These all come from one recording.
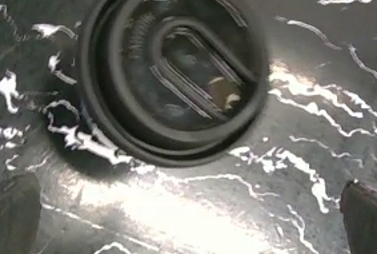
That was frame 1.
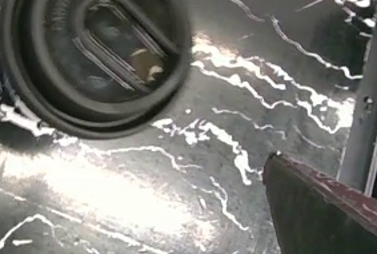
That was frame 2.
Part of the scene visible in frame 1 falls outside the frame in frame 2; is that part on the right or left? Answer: left
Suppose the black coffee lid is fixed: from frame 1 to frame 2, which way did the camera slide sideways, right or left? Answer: right
